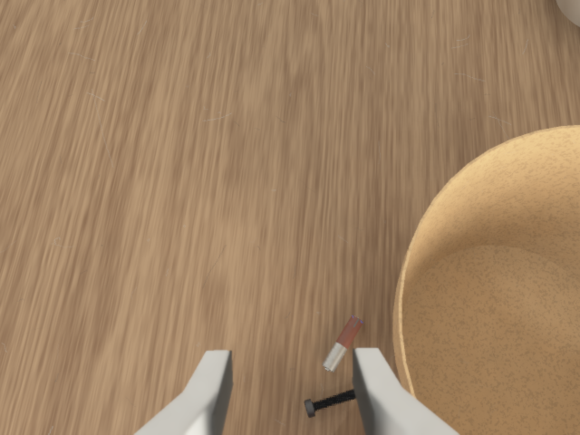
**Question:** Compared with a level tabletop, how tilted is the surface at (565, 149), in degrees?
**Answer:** 83

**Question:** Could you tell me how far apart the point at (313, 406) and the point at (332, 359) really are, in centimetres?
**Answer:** 4

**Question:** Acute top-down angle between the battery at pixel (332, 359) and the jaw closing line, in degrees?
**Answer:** 56

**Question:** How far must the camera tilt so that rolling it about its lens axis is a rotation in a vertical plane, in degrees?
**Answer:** 71

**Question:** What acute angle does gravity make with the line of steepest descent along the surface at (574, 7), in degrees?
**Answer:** 31

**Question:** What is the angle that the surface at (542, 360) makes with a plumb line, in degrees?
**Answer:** 90

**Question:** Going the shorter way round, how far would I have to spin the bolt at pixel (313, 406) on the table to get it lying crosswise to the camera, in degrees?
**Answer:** 17

